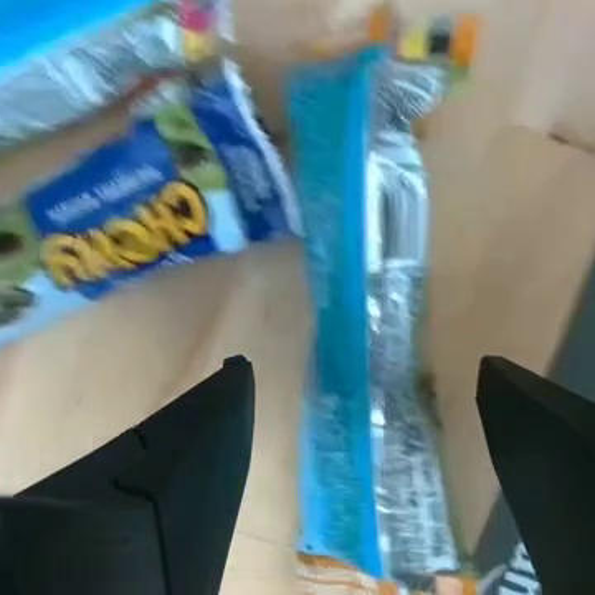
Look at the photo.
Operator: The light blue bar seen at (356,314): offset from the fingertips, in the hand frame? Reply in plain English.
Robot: Roughly 0.5 centimetres left, 1.6 centimetres up and 0.1 centimetres back.
